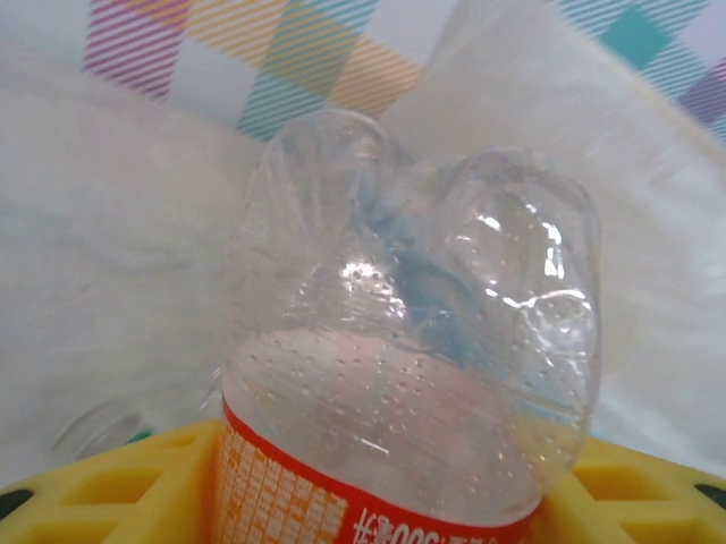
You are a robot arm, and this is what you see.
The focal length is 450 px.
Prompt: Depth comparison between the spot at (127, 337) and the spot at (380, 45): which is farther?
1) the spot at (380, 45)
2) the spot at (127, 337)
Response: 1

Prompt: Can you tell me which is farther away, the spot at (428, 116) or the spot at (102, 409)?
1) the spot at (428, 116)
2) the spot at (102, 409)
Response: 1

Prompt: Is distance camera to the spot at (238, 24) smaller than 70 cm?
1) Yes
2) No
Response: 1

